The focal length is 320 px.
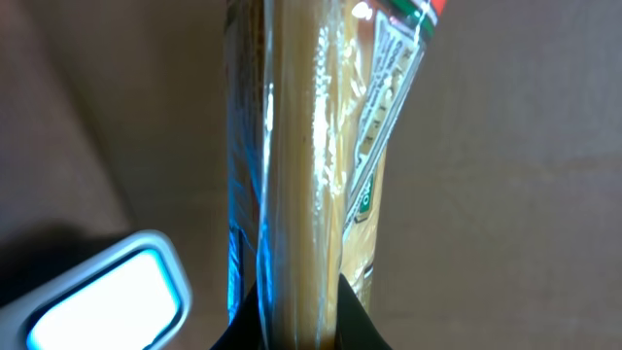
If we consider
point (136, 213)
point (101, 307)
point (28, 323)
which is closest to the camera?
point (28, 323)

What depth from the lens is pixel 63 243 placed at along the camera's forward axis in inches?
9.77

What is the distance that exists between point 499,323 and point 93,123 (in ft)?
1.276

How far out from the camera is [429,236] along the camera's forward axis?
24.4cm

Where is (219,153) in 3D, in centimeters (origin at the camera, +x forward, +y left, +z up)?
(26.5, 7.5, 1.7)

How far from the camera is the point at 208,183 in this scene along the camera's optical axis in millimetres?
280

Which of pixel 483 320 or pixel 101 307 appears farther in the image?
pixel 483 320

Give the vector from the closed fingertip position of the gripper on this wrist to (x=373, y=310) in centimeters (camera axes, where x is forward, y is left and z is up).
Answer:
(19.2, -6.0, -9.0)

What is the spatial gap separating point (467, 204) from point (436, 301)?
0.311 feet

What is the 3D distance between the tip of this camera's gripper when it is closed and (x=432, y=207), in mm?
168

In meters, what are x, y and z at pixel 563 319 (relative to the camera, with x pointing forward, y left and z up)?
(0.240, -0.196, -0.112)

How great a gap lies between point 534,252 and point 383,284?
11.6 cm

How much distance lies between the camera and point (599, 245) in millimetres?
213

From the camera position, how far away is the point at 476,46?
7.42 inches

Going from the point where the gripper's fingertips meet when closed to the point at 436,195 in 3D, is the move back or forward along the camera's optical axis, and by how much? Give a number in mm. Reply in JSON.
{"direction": "forward", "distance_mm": 135}

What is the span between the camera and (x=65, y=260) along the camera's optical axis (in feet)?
0.814

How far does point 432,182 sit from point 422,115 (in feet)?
0.164

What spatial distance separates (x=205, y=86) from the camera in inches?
9.70

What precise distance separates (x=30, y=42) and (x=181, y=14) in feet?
0.406

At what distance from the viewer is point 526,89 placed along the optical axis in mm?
190

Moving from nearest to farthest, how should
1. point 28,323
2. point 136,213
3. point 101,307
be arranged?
1. point 28,323
2. point 101,307
3. point 136,213

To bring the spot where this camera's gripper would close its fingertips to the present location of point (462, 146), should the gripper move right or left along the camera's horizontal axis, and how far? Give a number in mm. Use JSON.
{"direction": "right", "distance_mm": 104}

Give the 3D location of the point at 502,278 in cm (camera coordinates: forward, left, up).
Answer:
(24.1, -15.0, -8.1)

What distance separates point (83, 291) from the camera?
188mm

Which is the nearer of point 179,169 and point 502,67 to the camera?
point 502,67

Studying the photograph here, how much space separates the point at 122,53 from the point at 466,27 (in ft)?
0.837

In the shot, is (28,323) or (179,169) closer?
(28,323)
